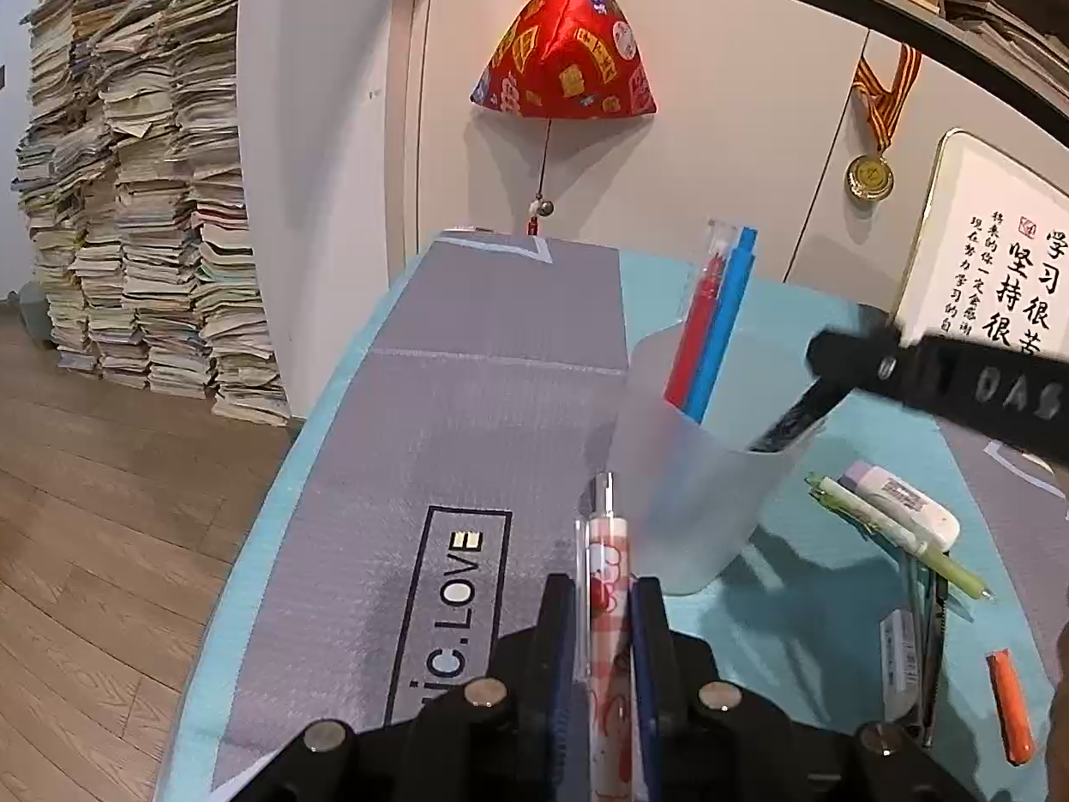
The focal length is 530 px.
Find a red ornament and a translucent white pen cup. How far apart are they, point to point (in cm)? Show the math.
Red ornament: at (566, 60), depth ≈ 37.0 cm
Translucent white pen cup: at (694, 490), depth ≈ 18.1 cm
Offset across the image ≈ 37.3 cm
Depth offset = 37.0 - 18.1 = 18.9 cm
Straight-line distance = √(offset across the image² + depth offset²) = √(37.3² + 18.9²) = 41.8 cm
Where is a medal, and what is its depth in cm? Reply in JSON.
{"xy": [866, 176], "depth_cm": 54.7}
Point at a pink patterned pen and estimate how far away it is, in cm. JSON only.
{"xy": [609, 548], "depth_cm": 12.9}
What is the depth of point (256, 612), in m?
0.179
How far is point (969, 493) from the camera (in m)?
0.316
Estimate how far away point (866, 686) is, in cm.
20.7
